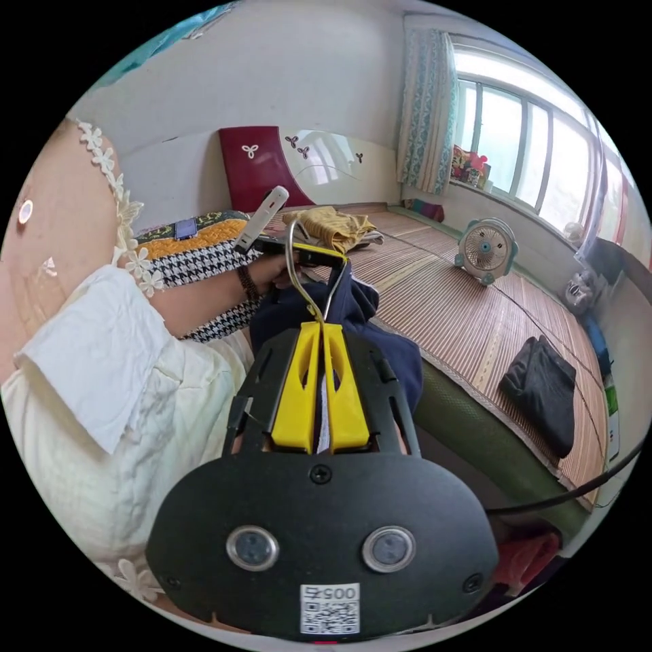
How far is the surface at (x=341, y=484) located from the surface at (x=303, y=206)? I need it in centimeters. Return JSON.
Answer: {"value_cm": 139.5}
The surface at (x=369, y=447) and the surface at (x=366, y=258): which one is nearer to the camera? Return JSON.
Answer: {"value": "surface at (x=369, y=447)"}
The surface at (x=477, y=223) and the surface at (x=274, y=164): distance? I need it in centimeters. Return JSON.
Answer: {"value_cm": 116.8}
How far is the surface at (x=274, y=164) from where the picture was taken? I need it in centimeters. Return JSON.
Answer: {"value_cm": 83.5}
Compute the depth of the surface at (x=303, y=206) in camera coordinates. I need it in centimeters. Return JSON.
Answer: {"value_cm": 111.8}
